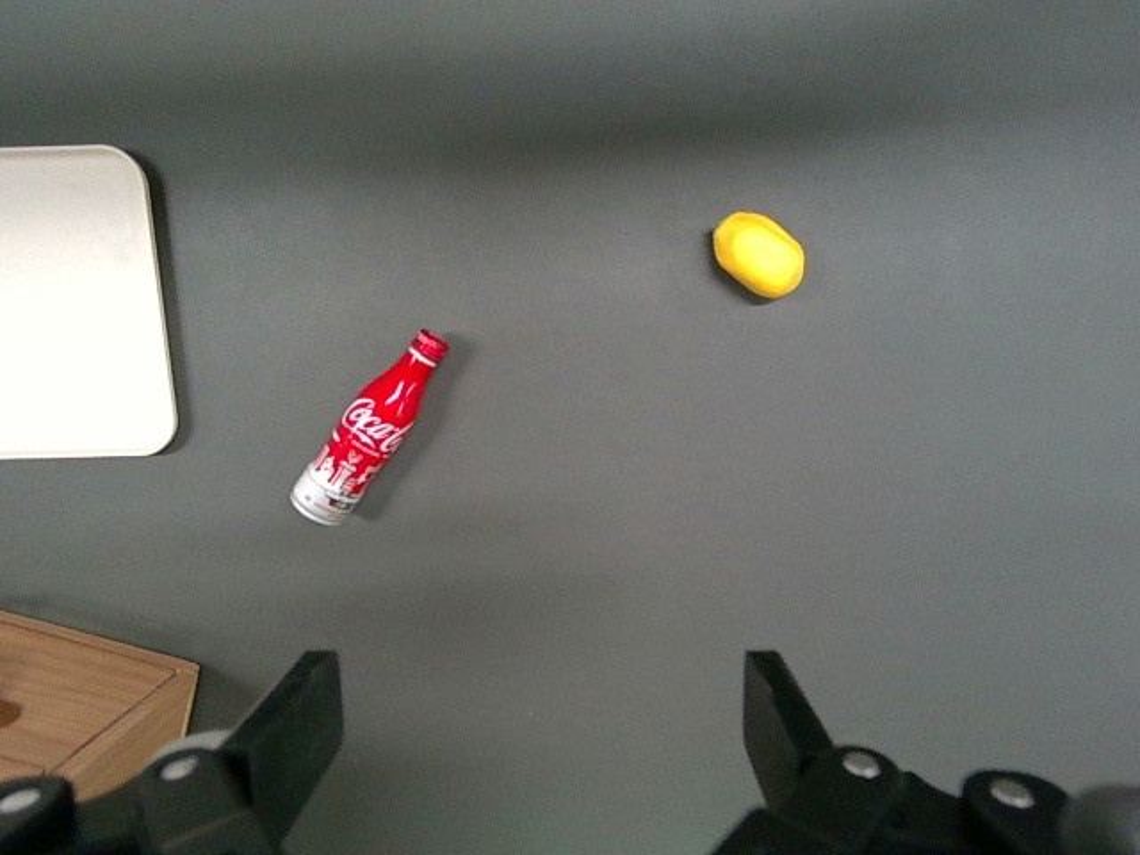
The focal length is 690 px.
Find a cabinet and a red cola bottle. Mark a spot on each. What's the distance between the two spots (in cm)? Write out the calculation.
Cabinet: pixel (89, 688), depth ≈ 59.2 cm
Red cola bottle: pixel (373, 433), depth ≈ 58.1 cm
Difference across the image ≈ 33.6 cm
Depth difference = 59.2 - 58.1 = 1.1 cm
Total distance = √(difference across the image² + depth difference²) = √(33.6² + 1.1²) = 33.6 cm
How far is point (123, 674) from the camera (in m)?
0.620
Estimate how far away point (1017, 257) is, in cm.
60.1
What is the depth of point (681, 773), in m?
0.679
